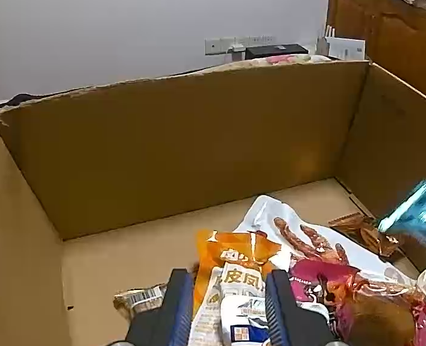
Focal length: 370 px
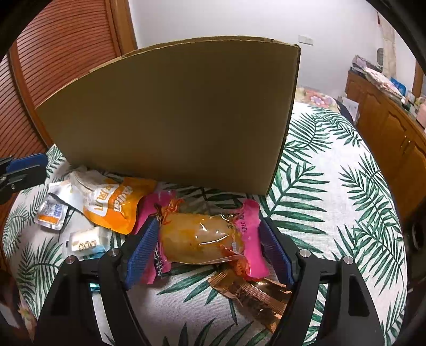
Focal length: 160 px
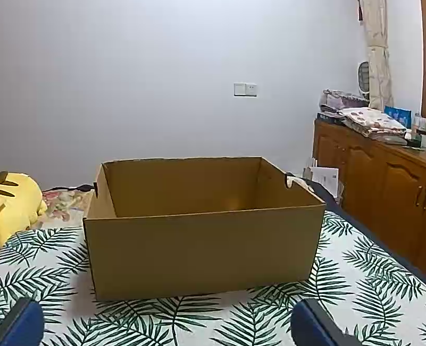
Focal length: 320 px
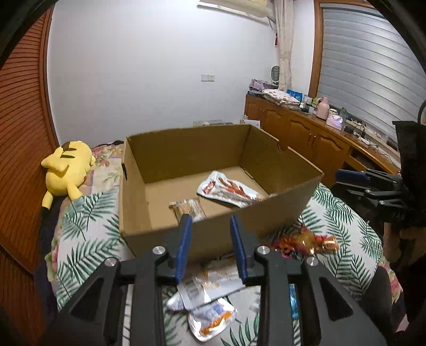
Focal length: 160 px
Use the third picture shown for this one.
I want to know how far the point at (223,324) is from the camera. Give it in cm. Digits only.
35.7
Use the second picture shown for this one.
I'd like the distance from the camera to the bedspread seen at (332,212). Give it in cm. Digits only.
12.2
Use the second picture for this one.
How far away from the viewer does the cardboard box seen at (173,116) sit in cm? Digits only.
9.8
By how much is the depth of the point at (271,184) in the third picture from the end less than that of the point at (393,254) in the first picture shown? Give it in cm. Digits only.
14.8
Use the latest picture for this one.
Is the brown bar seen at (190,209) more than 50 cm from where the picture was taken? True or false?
false
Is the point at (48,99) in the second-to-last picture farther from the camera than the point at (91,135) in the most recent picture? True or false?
true
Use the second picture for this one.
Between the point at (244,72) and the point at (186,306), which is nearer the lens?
point at (244,72)
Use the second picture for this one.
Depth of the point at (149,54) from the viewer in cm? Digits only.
6.5
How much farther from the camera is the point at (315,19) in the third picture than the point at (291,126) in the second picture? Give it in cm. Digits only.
199.1
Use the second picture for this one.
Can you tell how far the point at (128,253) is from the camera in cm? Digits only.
7.2
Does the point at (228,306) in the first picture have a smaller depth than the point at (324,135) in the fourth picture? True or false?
true
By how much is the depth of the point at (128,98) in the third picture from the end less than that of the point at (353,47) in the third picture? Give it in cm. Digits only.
224.6
